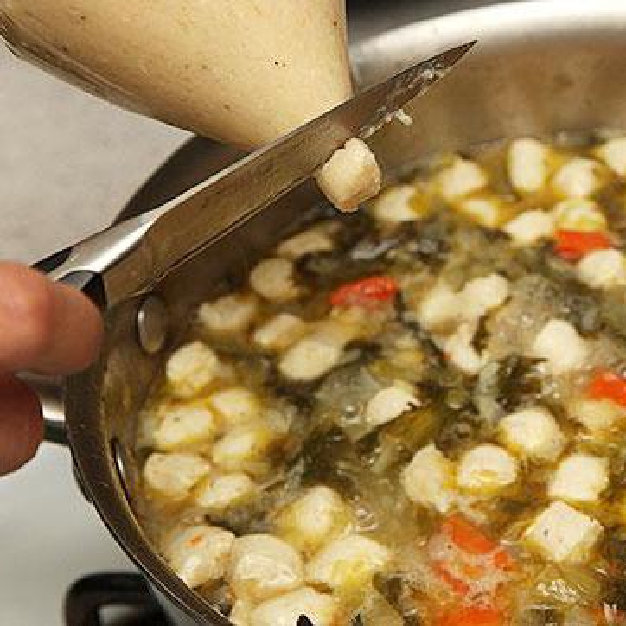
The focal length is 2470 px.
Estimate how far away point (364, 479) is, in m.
0.577
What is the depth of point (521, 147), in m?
0.663
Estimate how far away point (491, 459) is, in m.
0.572
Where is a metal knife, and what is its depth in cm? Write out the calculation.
Pixel: (232, 192)
Opposite edges: (76, 286), (471, 47)
Size in the image = sqrt((471 - 76)^2 + (286 - 47)^2) = 462 px
True size ≈ 9.6 cm
Distance = focal length * true size / size in the image = 2470 * 9.6 / 462 = 51.3 cm
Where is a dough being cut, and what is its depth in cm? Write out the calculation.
Pixel: (350, 177)
Opposite edges: (338, 208), (364, 142)
Size in the image = sqrt((364 - 338)^2 + (208 - 142)^2) = 71 px
True size ≈ 1.5 cm
Distance = focal length * true size / size in the image = 2470 * 1.5 / 71 = 52.2 cm
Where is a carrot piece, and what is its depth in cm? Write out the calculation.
Pixel: (474, 542)
Opposite edges: (443, 521), (512, 566)
Size in the image = sqrt((512 - 443)^2 + (566 - 521)^2) = 82 px
True size ≈ 1.9 cm
Distance = focal length * true size / size in the image = 2470 * 1.9 / 82 = 57.2 cm
